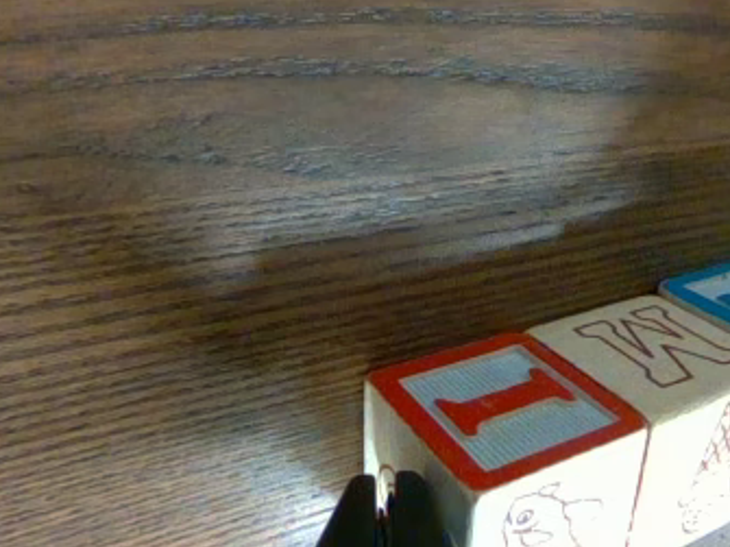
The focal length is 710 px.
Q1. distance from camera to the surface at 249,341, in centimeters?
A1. 9.8

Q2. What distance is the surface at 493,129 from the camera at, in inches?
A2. 4.1

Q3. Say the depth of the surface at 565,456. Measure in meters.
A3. 0.089

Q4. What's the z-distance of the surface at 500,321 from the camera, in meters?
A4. 0.118

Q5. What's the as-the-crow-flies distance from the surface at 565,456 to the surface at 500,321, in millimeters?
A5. 33

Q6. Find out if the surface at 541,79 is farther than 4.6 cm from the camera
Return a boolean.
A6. true

